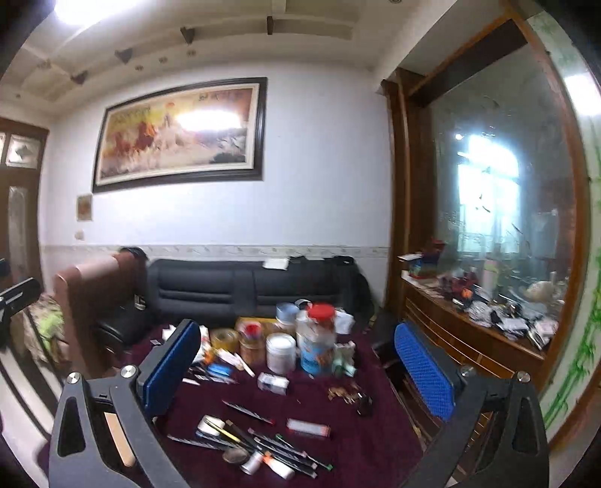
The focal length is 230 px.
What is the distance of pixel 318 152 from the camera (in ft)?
5.991

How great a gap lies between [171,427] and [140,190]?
2.069 metres

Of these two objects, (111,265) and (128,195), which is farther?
(128,195)

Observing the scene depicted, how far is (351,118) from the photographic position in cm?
179.1

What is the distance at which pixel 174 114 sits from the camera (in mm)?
1646

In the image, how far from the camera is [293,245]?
193.0 centimetres

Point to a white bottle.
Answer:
[276, 467]

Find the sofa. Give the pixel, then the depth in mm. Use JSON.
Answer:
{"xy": [244, 287], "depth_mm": 1672}

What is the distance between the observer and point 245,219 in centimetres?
186.9

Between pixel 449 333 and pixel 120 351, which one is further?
pixel 120 351

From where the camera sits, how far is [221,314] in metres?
1.587

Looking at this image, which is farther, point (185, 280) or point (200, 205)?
point (200, 205)

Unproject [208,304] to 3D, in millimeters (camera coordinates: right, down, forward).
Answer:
(-680, 386, 1621)

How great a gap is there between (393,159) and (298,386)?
1.702 metres

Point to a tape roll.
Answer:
(234, 456)

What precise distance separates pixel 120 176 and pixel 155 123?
623 mm

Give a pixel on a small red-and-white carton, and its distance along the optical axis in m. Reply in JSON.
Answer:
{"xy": [307, 428], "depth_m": 0.411}

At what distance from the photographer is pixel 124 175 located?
1.692m

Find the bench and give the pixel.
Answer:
(357, 450)

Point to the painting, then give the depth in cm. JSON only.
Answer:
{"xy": [180, 131], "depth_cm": 168.5}

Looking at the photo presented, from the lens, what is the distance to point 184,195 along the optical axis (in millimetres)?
1795

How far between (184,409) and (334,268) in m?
1.502

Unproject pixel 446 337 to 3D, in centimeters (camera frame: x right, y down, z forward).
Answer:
(73.6, 42.0, 92.5)
